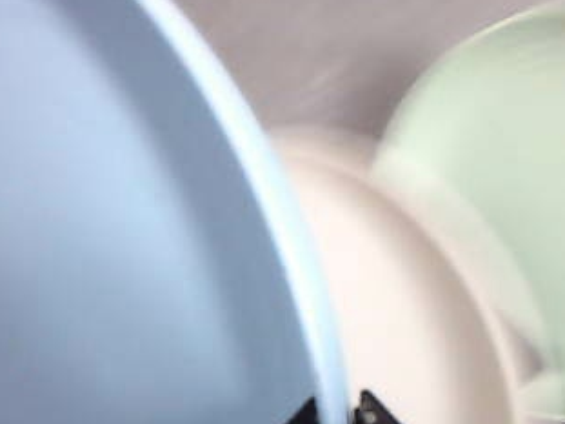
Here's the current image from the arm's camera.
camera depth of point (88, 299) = 16.3 cm
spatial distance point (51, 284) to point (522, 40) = 30.3 cm
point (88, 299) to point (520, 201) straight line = 30.5 cm
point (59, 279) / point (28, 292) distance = 0.9 cm
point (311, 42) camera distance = 55.9 cm
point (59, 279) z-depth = 16.6 cm
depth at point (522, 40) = 40.3 cm
